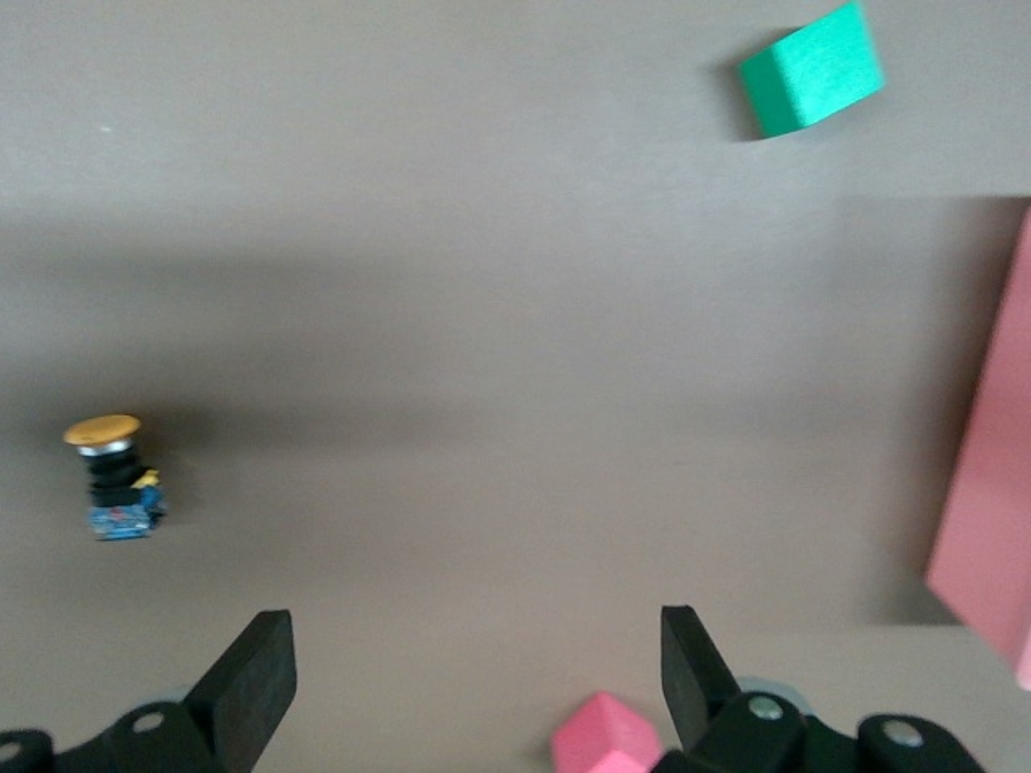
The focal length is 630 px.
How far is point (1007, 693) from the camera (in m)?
0.53
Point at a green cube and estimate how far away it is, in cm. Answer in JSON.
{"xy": [817, 71], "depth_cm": 33.7}
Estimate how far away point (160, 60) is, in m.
0.36
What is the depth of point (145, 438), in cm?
41.7
